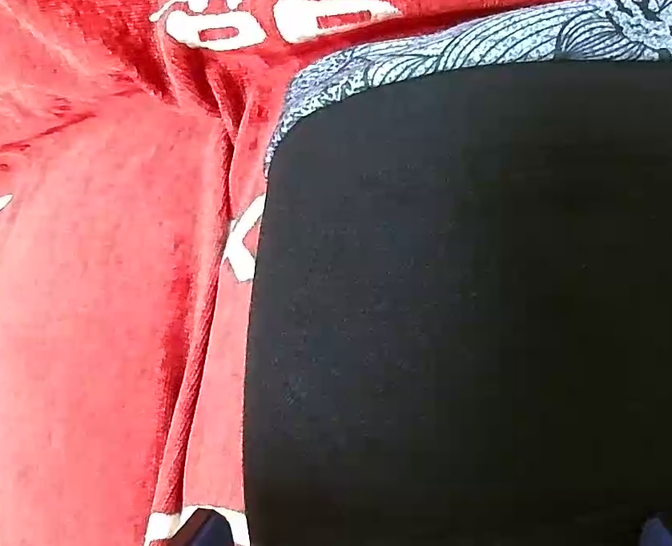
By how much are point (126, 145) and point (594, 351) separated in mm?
341

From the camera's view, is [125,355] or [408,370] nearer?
[408,370]

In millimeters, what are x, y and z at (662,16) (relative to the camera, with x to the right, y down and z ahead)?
(93, -86, 114)

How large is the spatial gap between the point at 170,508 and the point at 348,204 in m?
0.18

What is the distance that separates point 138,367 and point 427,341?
0.20 meters

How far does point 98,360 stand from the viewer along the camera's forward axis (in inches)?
10.33

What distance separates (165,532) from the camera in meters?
0.21

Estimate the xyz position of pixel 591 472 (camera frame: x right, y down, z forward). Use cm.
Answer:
(5.2, 4.0, 8.6)

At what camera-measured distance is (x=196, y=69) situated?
0.956 ft

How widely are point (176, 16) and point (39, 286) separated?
0.638 ft

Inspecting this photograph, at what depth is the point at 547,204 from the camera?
0.348 ft

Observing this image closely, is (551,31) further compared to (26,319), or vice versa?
(26,319)

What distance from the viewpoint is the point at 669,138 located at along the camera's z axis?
0.334 ft

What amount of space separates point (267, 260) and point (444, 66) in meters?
0.07

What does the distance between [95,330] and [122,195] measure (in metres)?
0.09

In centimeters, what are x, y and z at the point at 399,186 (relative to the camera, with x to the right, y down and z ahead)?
(1.5, -2.1, 12.1)

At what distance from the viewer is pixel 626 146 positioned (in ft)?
0.34

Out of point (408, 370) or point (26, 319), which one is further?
point (26, 319)

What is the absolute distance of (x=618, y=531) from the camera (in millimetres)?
80

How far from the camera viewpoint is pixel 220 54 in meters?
0.28

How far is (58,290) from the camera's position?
0.970 ft
